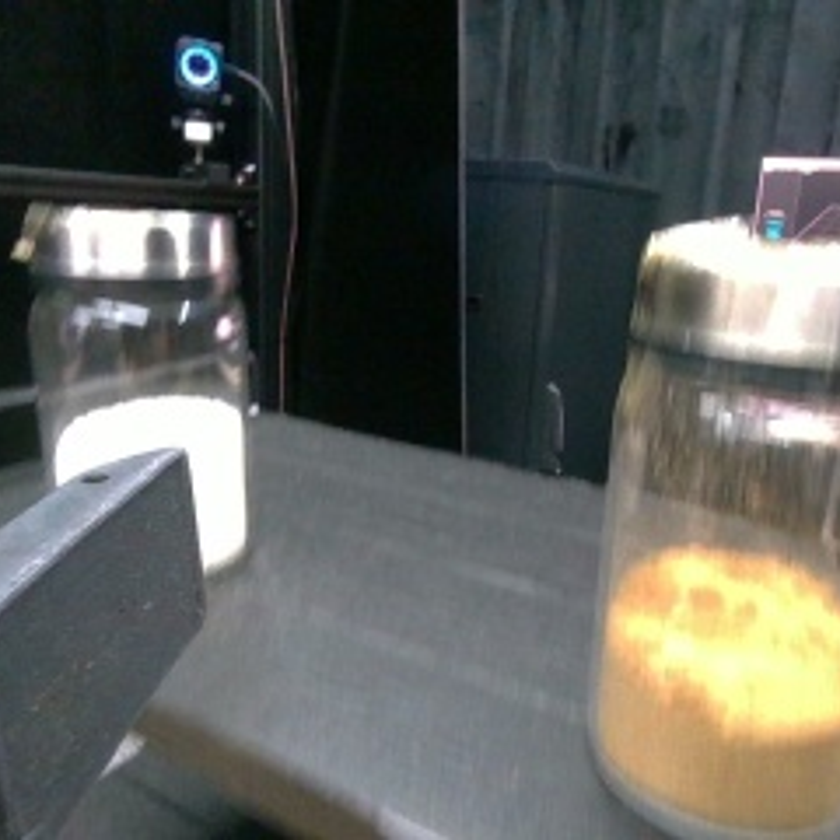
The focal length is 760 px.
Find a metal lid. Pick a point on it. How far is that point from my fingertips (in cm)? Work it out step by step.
Where the fingertips would meet: at (556, 463), depth ≈ 11.2 cm
Metal lid: at (82, 243), depth ≈ 20.9 cm
Ahead = object depth - fingertip depth = 20.9 - 11.2 = 9.7 cm
Right of the fingertips ≈ -12.3 cm
Down from the fingertips ≈ -5.5 cm
Straight-line distance = √(ahead² + right² + down²) = √(9.7² + (-12.3)² + (-5.5)²) = 16.6 cm
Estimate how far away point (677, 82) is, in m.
2.23
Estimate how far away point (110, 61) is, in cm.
117.5
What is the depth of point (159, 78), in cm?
124.7
